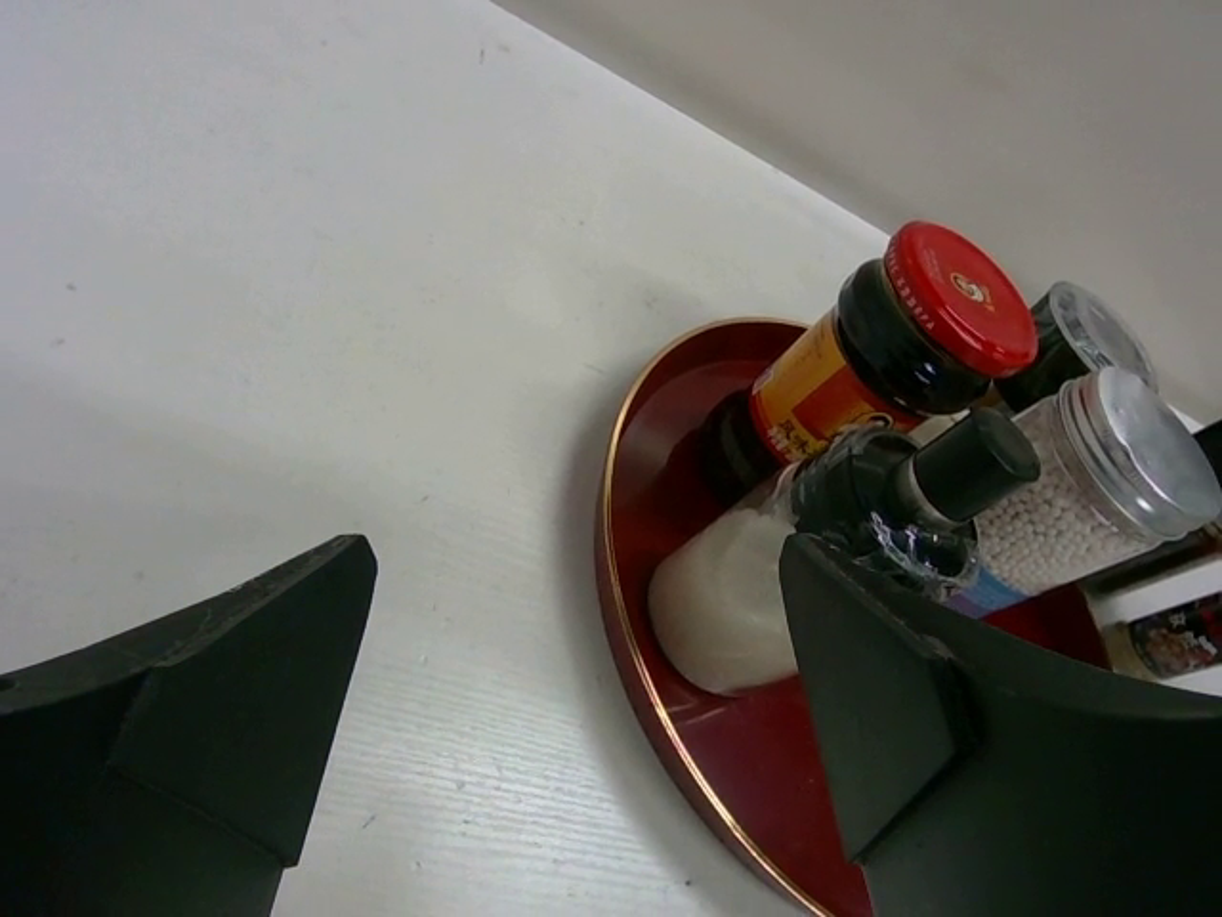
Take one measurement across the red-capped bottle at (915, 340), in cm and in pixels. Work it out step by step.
Physical span ≈ 11.0 cm
Endpoints: (781, 464), (998, 265)
Span in the image = √((998 - 781)² + (464 - 265)²) = 294 px
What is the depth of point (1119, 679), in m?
0.076
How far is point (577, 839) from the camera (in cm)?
24.2
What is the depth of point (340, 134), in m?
0.353
